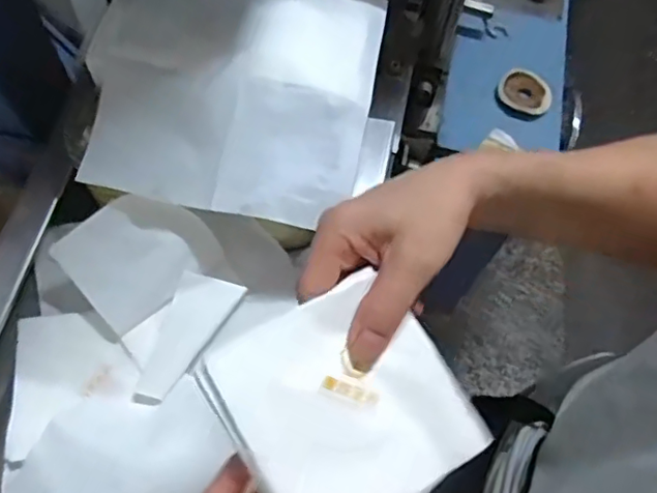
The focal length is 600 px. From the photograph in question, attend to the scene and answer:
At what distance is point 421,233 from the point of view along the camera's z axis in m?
0.322

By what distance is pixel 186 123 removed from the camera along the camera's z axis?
491mm

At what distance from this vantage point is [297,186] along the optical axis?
1.575 feet

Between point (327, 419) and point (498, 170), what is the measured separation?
17.6cm

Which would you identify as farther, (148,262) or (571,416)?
(148,262)

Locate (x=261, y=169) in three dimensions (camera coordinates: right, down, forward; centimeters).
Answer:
(-5.5, -6.2, 48.4)

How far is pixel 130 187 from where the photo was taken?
0.478m

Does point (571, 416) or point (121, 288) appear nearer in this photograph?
point (571, 416)

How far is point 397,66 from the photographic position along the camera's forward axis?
0.652 meters

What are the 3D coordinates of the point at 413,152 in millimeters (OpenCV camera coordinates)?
(115, -127, 815)

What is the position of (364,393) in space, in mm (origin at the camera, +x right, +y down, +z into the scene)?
(19, 78, 317)

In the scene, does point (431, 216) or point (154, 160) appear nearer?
point (431, 216)

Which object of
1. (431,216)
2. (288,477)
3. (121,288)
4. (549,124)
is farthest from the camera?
(549,124)

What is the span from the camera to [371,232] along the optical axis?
1.076ft

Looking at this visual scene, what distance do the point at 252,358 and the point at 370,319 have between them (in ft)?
0.214

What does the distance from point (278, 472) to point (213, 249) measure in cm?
26.8

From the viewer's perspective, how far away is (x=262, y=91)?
0.496m

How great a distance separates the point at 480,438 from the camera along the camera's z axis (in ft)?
1.051

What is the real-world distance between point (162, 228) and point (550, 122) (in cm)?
57.5

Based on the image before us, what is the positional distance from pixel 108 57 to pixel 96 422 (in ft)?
0.981

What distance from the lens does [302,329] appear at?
32.0 centimetres

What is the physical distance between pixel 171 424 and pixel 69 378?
0.095m

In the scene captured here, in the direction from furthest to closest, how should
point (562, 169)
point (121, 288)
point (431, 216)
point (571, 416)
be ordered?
point (121, 288)
point (571, 416)
point (562, 169)
point (431, 216)
